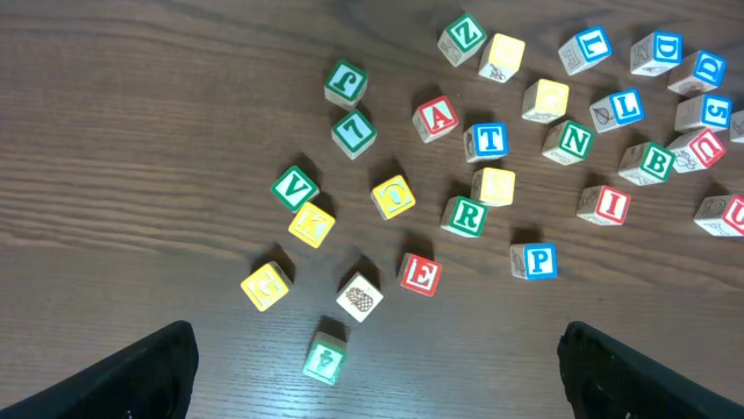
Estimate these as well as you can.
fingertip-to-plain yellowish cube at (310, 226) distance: 236 mm
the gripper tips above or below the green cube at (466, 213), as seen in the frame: below
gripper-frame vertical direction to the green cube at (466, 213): down
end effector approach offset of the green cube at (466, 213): 230 mm
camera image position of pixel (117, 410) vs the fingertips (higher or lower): lower
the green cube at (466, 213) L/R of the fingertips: right
